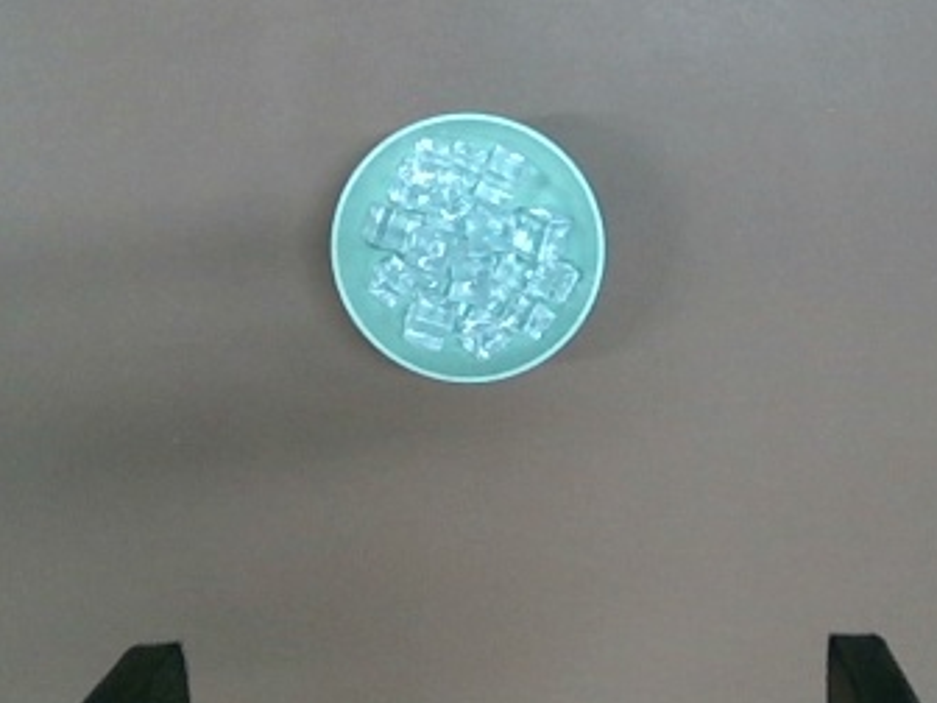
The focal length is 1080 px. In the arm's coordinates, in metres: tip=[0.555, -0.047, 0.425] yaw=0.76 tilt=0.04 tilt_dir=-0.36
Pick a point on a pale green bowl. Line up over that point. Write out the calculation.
Pale green bowl: at (559, 191)
Going straight down, the gripper lands at: (538, 259)
Error right in the picture ≈ 0.012 m
Error up in the picture ≈ 0.036 m
Picture right, in the arm's axes = (cos(yaw), sin(yaw)) = (cos(0.76), sin(0.76)) = (0.725, 0.689)
Picture up, in the arm's axes = (-sin(yaw), cos(yaw)) = (-0.689, 0.725)
Move = error right × picture right + error up × picture up = 0.012 × (0.725, 0.689) + 0.036 × (-0.689, 0.725) = (-0.016, 0.034) m
Target = tip + move = (0.555, -0.047) + (-0.016, 0.034) = (0.539, -0.013) m
Distance to move = √((-0.016)² + 0.034²) = 0.038 m
Lined up already (within 0.02 m)? 0.038 ≥ 0.02, so no
